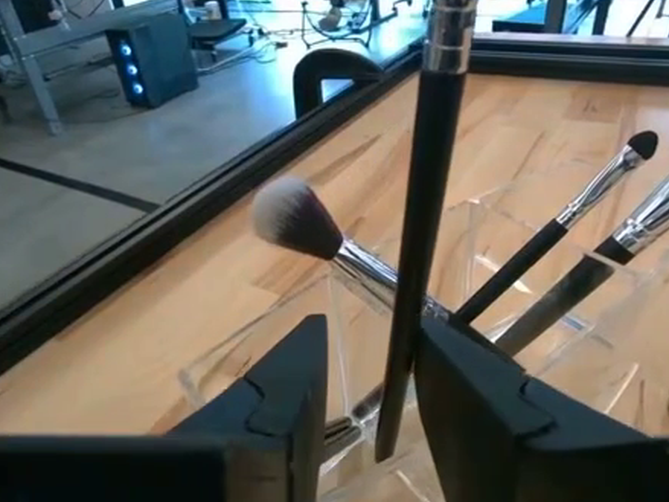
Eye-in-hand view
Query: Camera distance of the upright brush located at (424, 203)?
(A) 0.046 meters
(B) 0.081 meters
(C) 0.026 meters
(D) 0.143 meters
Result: (B) 0.081 meters
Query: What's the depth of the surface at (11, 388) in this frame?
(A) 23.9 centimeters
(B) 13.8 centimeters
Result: (A) 23.9 centimeters
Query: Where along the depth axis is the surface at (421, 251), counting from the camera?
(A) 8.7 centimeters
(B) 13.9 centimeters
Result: (A) 8.7 centimeters
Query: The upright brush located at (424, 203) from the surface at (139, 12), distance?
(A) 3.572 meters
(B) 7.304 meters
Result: (A) 3.572 meters
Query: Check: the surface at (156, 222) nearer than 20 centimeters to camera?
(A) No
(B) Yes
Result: (A) No
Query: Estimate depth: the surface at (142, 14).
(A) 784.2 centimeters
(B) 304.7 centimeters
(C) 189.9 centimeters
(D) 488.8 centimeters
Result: (B) 304.7 centimeters
